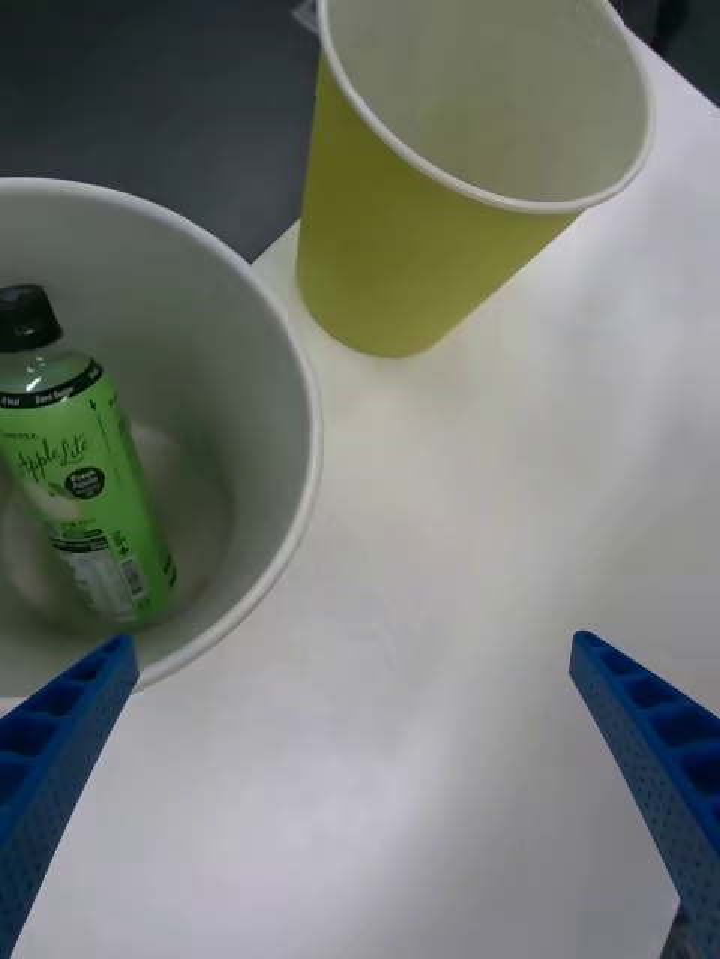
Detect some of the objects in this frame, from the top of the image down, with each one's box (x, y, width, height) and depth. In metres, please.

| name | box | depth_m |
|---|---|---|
| yellow paper cup | [297, 0, 357, 357] | 0.481 |
| white bucket | [0, 180, 321, 533] | 0.356 |
| green bottle | [0, 285, 176, 337] | 0.293 |

